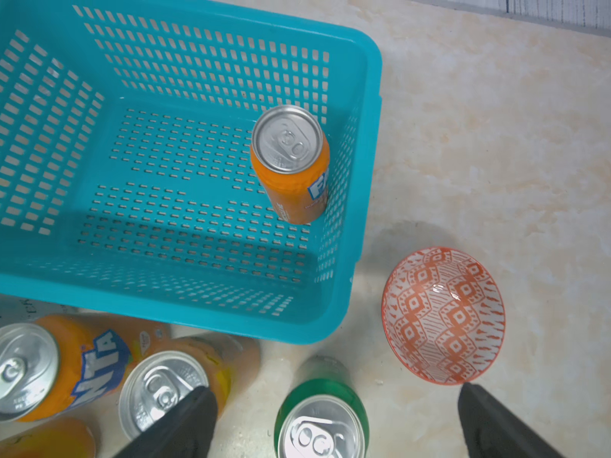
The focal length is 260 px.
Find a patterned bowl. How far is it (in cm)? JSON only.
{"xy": [444, 320], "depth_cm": 27.7}
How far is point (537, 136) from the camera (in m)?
0.343
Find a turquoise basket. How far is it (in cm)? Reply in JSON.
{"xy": [128, 220], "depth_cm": 29.1}
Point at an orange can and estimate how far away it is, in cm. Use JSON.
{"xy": [291, 151], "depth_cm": 19.4}
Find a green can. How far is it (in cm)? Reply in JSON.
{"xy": [322, 423], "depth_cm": 16.3}
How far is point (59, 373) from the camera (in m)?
0.159
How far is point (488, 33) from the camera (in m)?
0.374
